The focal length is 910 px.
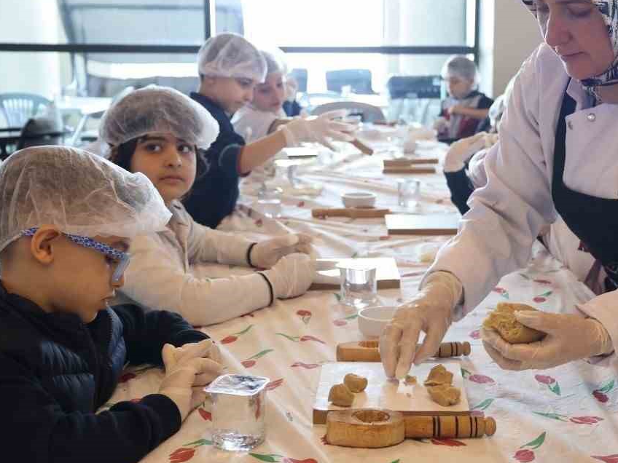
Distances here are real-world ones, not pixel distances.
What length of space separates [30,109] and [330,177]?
13.6ft

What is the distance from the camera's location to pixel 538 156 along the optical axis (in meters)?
1.71

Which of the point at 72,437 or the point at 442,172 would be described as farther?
the point at 442,172

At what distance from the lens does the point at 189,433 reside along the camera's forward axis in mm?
1329

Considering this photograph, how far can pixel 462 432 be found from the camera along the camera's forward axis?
1260 mm

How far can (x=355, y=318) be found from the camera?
186cm

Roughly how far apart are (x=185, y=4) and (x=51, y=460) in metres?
6.43

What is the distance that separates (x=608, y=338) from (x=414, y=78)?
628 centimetres

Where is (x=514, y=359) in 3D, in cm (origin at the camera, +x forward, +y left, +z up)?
(131, -30, -19)

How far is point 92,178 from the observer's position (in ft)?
4.63

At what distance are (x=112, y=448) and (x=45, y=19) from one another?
6.51 meters

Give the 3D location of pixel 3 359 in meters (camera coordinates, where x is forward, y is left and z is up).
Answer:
(1.25, 0.40, -0.17)

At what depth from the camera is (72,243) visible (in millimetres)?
1413

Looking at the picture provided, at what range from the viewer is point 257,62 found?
11.6 ft

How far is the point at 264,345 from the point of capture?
5.61 feet

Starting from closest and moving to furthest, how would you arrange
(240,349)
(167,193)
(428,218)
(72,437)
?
1. (72,437)
2. (240,349)
3. (167,193)
4. (428,218)

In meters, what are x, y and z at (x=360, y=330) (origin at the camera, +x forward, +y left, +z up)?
(1.71, -0.10, -0.19)

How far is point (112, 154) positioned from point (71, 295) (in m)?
0.85

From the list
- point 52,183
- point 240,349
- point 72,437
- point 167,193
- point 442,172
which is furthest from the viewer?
point 442,172

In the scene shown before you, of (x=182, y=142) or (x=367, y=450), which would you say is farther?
(x=182, y=142)

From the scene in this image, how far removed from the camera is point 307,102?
23.5 ft

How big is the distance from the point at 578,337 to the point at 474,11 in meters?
6.34

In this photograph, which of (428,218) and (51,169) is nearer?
(51,169)
